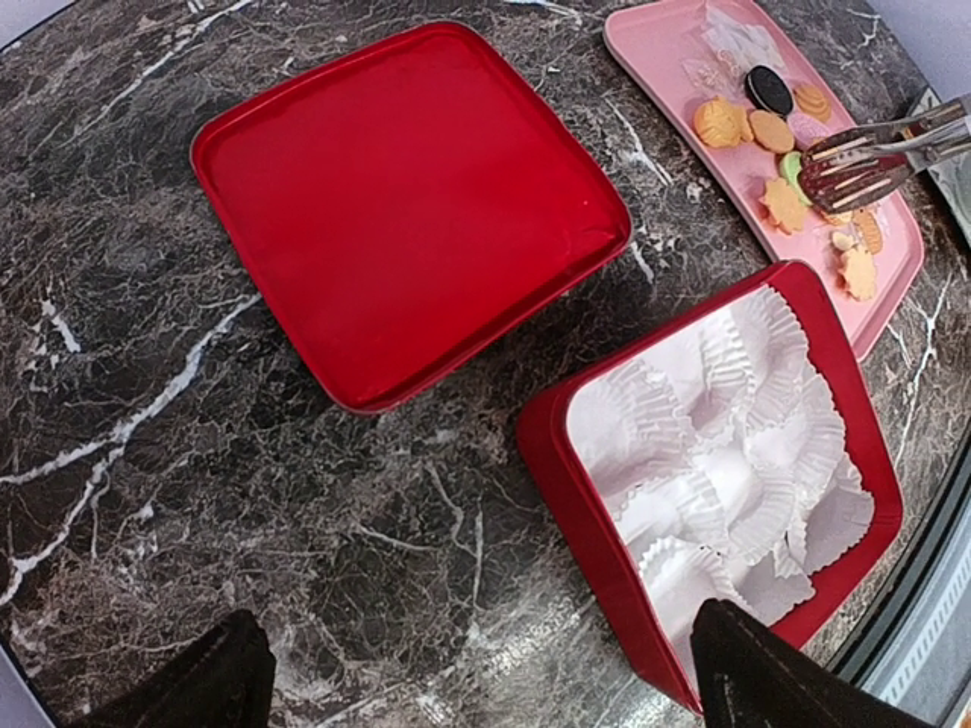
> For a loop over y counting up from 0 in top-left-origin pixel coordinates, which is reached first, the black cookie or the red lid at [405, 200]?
the black cookie
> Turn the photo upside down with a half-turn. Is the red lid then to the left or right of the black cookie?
right
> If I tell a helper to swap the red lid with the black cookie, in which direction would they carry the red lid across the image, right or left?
right
